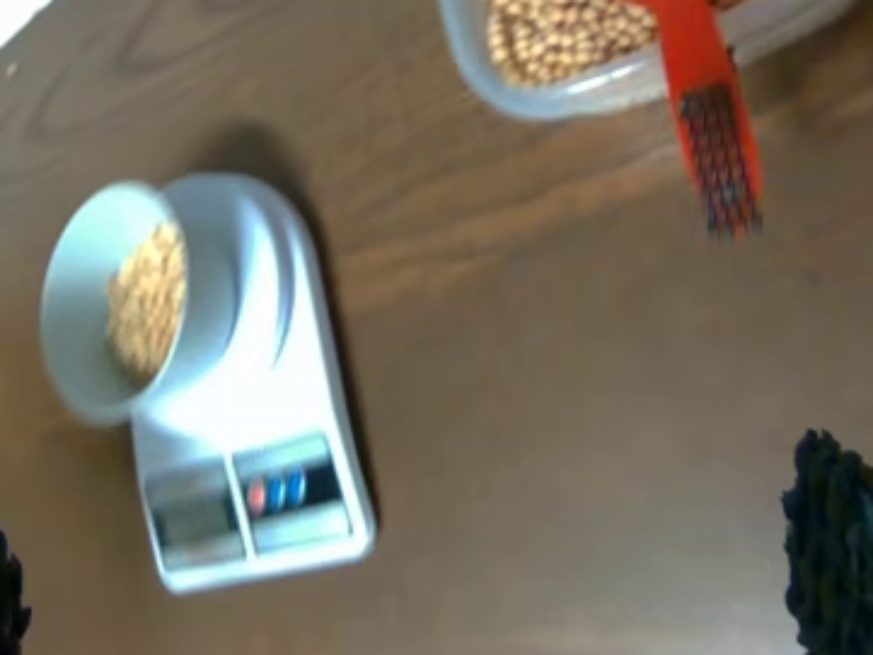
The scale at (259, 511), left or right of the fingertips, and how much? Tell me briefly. Just about 0.061 meters to the left.
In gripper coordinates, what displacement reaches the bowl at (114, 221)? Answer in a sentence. Move the gripper 0.144 meters to the left, 0.088 meters down and 0.329 meters forward.
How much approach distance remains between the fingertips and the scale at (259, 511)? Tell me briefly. Estimated 0.248 meters.
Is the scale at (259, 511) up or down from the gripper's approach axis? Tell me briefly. Move the gripper down.
